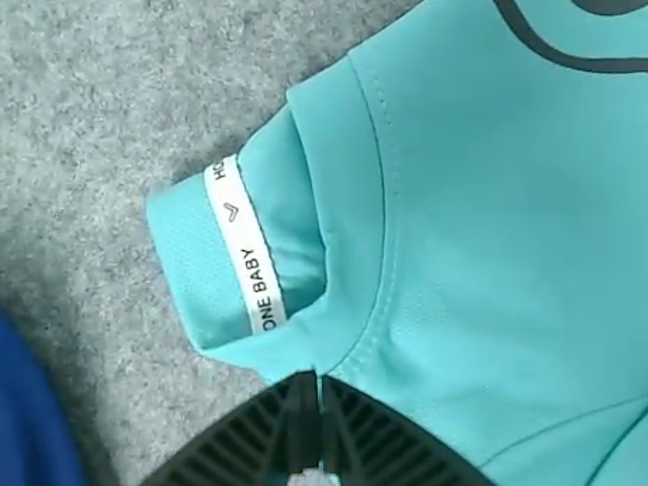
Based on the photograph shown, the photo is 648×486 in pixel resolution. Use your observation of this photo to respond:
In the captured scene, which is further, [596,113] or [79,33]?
[79,33]

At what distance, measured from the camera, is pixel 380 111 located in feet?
0.586

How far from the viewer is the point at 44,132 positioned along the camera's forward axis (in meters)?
0.208

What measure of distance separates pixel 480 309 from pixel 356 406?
78 mm

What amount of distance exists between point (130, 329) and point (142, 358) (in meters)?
0.010

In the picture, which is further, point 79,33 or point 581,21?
point 79,33

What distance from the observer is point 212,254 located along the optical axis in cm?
17.8

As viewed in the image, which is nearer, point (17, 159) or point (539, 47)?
point (539, 47)

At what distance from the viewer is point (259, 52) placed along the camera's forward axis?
19.6 cm

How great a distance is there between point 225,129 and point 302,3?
44 mm

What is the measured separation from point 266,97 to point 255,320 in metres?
0.069

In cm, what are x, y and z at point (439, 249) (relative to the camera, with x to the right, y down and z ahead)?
(3.3, 0.2, 18.1)

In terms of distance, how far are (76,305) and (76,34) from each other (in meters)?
0.085

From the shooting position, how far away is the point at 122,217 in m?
0.205

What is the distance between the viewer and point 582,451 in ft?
0.615

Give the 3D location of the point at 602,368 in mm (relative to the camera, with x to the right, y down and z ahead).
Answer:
(84, 38, 185)

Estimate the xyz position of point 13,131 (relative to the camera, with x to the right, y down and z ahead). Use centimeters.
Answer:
(-9.8, -3.5, 20.9)

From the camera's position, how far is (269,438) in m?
0.106

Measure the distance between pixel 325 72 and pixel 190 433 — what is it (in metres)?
0.121

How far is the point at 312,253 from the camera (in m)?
0.176

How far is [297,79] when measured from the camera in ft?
0.639
